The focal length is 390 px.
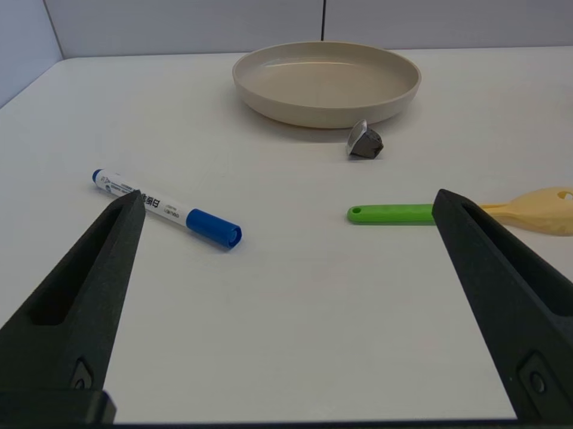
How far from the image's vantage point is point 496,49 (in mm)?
608

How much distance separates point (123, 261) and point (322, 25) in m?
0.580

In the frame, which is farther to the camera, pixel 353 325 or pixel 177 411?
pixel 353 325

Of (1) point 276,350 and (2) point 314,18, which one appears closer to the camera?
(1) point 276,350

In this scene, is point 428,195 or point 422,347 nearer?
point 422,347

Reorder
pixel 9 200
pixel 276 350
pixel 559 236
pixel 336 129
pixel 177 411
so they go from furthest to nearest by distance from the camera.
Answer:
1. pixel 336 129
2. pixel 9 200
3. pixel 559 236
4. pixel 276 350
5. pixel 177 411

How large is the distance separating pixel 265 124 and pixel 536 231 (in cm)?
26.3

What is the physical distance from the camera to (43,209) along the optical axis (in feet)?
0.979

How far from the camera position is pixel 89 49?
586mm

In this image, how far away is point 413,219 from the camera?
286mm

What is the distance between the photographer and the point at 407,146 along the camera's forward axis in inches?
14.79

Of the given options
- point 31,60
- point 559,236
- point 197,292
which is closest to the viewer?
point 197,292

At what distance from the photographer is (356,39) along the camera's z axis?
0.602m

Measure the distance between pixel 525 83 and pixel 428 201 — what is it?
12.15 inches

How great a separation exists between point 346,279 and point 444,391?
8.2 centimetres

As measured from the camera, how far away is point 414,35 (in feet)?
1.976

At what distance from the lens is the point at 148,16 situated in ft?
1.857

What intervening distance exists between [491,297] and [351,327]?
5.27 inches

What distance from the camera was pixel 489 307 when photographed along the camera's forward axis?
0.094 meters

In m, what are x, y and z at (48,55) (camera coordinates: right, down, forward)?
(-0.356, -0.237, 0.552)

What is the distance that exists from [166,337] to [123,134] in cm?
26.2

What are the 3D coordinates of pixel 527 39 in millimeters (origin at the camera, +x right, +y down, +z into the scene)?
(368, -269, 610)

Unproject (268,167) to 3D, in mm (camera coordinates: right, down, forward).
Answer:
(-17, -42, 346)
